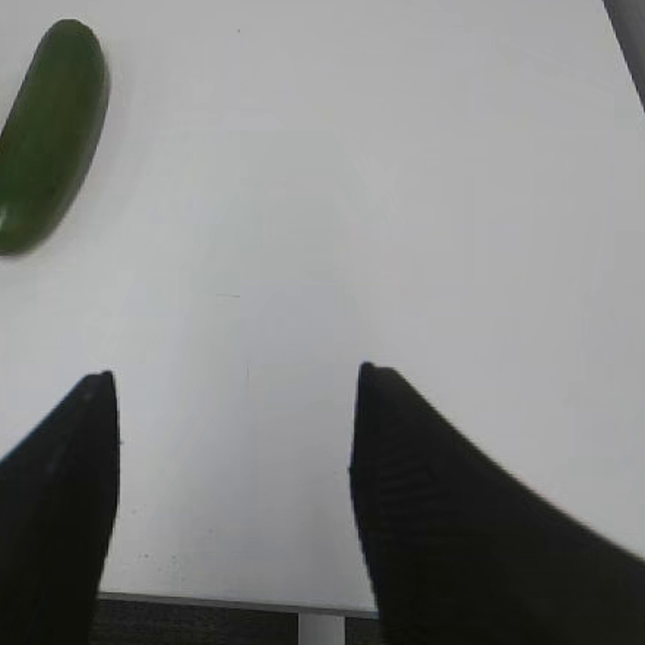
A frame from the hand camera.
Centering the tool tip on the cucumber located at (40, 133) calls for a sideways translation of 10.5 cm left.
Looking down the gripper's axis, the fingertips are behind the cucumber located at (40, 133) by 30.4 cm.
